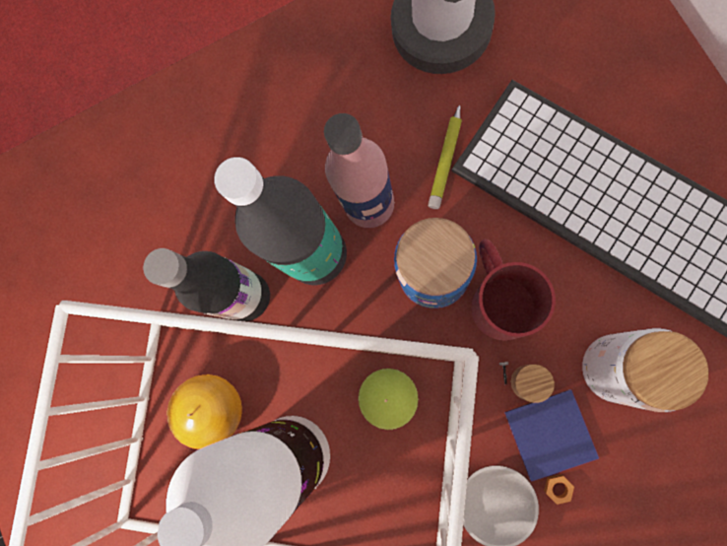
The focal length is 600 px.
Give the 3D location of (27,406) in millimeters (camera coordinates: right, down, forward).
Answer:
(-406, 161, 726)

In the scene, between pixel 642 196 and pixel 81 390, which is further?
pixel 81 390

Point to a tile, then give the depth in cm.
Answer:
(551, 436), 64.9 cm

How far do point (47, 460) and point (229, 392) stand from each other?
0.182m

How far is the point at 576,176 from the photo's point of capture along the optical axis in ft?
2.234

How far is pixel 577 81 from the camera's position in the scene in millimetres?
711

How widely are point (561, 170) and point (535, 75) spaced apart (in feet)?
0.421

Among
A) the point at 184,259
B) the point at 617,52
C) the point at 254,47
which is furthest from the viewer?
the point at 254,47

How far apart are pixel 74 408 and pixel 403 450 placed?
34.1 centimetres

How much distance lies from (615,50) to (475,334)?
1.240 ft

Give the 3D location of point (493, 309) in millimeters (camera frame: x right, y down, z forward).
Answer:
(147, 42, 679)

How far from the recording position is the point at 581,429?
64.7cm

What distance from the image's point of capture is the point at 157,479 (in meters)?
0.697

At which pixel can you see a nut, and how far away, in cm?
[566,493], 63.8 cm

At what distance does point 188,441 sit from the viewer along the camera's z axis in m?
0.636

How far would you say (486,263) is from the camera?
26.02 inches

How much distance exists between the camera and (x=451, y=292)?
587 millimetres

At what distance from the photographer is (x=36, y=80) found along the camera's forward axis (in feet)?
5.369

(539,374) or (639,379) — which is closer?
(639,379)

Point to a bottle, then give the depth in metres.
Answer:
(358, 172), 0.546 metres
